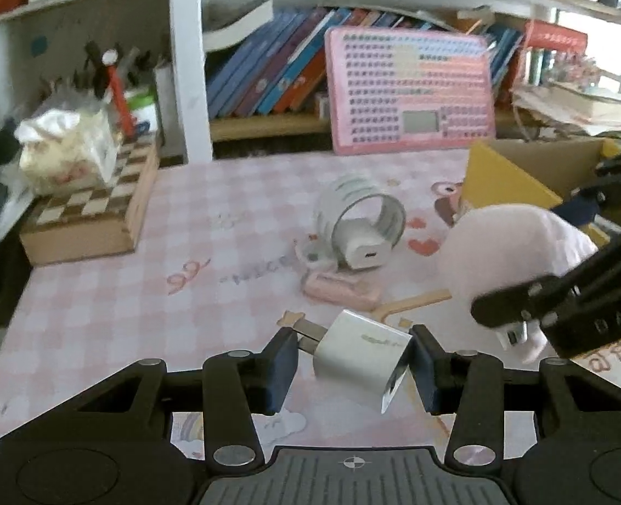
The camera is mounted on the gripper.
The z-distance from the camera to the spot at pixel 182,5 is 49 centimeters.
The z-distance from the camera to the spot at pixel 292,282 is 40 centimeters.
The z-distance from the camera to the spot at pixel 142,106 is 62 centimeters.
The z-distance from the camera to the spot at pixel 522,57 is 72 centimeters.
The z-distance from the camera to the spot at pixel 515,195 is 34 centimeters.
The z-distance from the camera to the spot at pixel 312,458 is 6 centimeters.
